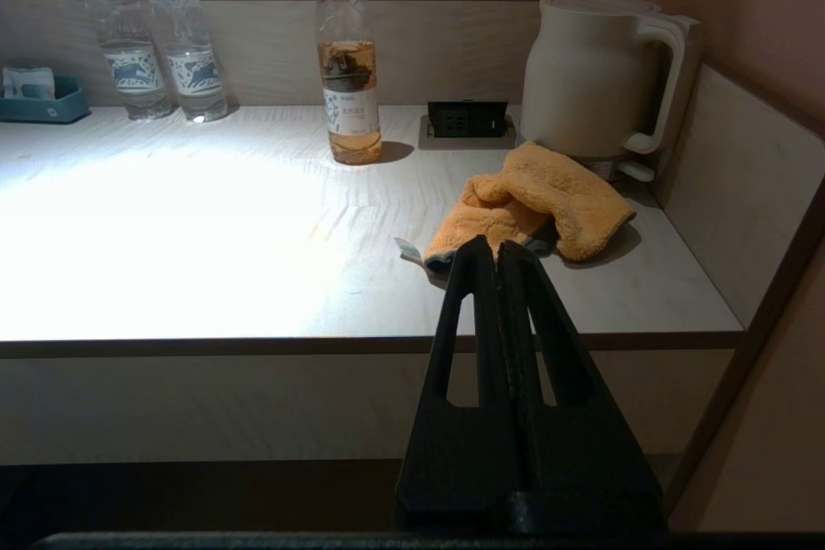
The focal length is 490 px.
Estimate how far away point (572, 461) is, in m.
0.077
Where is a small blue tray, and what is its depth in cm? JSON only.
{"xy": [25, 109], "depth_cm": 69.1}
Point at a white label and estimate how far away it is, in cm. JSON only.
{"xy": [351, 105], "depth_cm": 56.1}
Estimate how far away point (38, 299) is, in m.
0.402
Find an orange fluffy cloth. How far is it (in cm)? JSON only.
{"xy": [545, 189], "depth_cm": 44.1}
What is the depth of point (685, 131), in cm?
45.6
